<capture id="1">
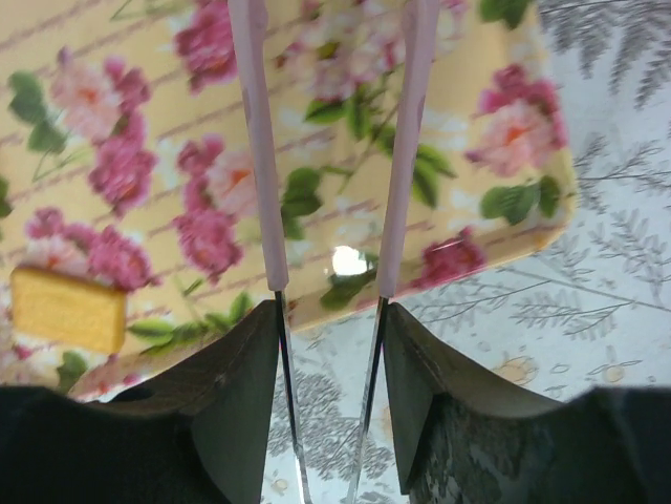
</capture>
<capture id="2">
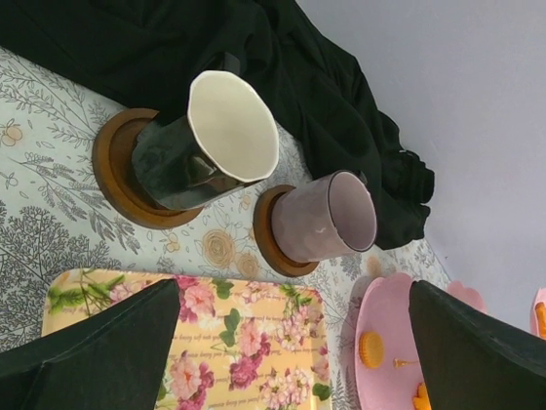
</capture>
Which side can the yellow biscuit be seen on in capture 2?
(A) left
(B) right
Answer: B
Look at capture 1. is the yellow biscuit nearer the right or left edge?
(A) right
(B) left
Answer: B
